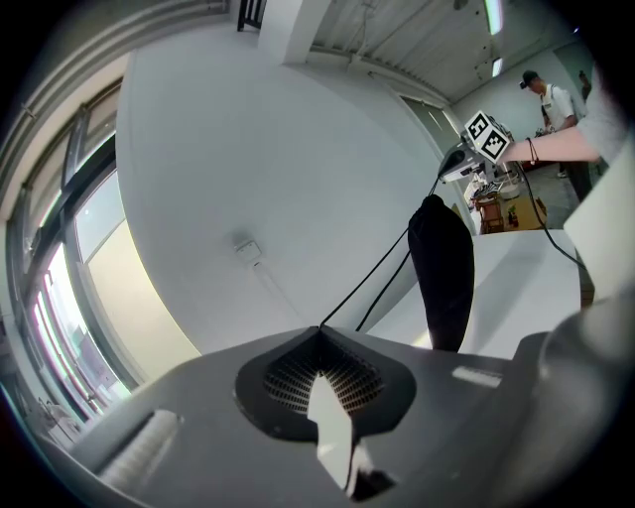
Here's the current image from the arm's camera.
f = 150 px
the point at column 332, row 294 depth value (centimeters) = 61.9
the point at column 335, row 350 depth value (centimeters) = 8.5
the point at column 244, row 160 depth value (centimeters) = 53.2
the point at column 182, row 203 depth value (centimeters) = 43.9
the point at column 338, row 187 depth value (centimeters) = 67.3
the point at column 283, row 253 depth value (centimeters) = 56.6
